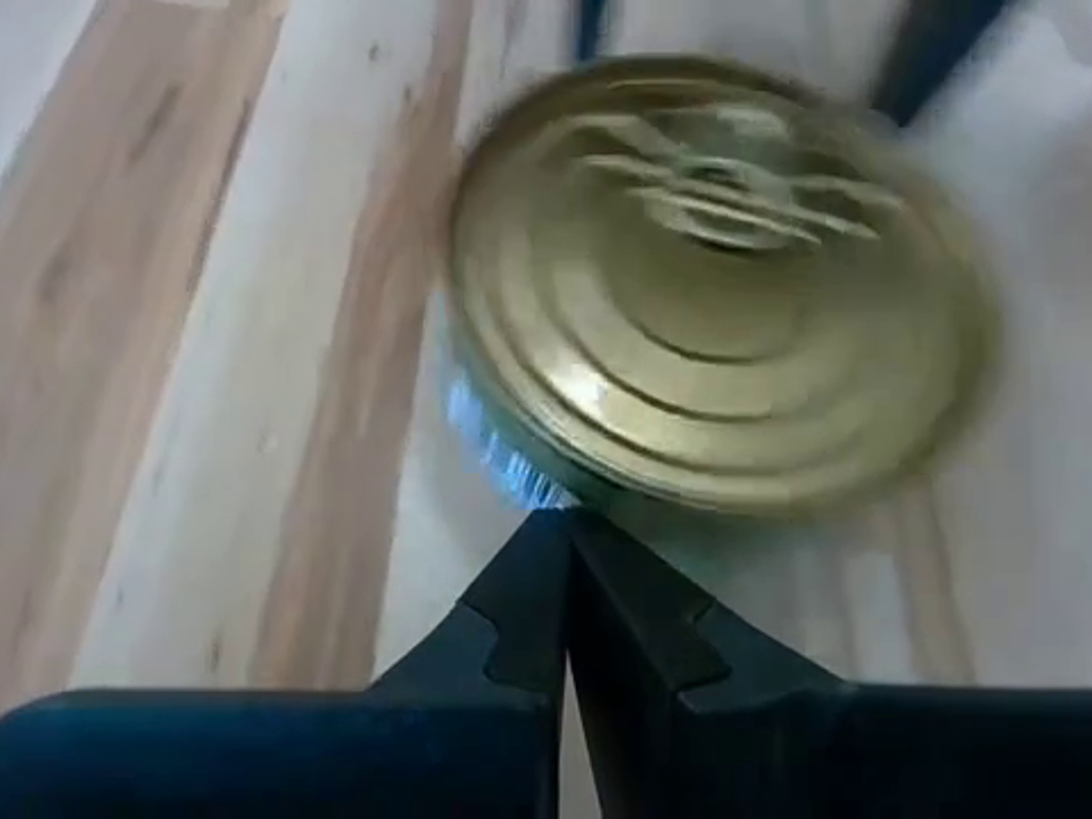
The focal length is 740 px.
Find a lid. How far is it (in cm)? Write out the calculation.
Location: (722, 317)
Edge pixels: (459, 193), (970, 385)
Size in pixels = sqrt((970 - 459)^2 + (385 - 193)^2) = 546 px
True size: about 7.8 cm
Depth = focal length * true size / size in pixels = 740 * 7.8 / 546 = 10.6 cm
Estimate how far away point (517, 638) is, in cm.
6.6
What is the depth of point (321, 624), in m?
0.115
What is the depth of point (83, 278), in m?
0.138
